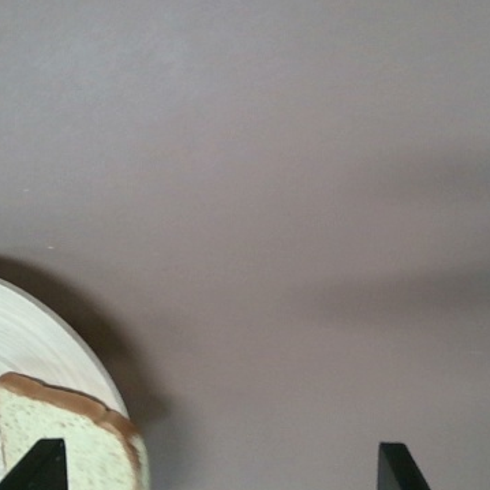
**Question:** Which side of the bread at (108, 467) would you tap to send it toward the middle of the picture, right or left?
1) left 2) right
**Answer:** 1)

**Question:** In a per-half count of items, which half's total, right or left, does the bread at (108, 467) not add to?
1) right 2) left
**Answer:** 1)

